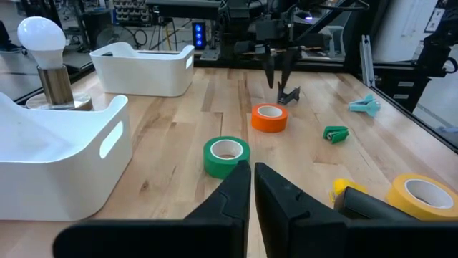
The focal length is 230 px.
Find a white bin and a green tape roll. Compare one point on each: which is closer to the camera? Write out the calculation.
White bin: pixel (41, 187), depth ≈ 19.7 cm
Green tape roll: pixel (226, 150), depth ≈ 32.1 cm
Compare the depths: 19.7 < 32.1
Closer: white bin
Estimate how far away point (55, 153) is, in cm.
31.4
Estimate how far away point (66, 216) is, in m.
0.221
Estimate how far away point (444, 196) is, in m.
0.245
